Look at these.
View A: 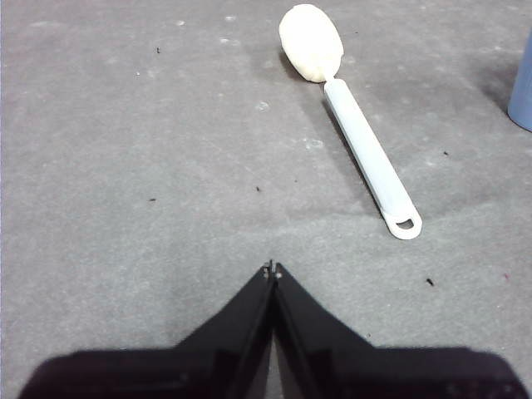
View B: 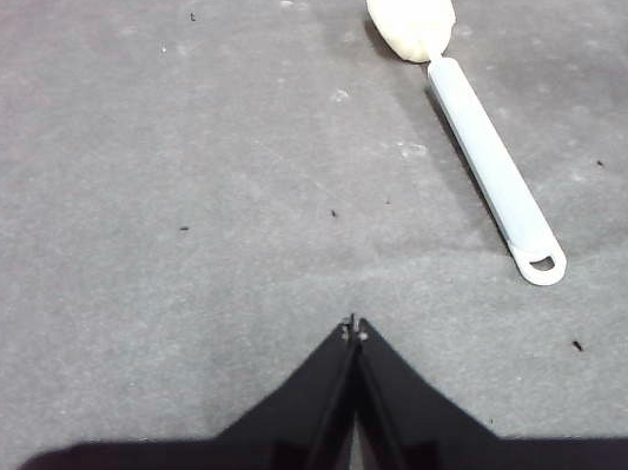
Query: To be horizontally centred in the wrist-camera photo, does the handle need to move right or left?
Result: left
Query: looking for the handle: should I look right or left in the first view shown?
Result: right
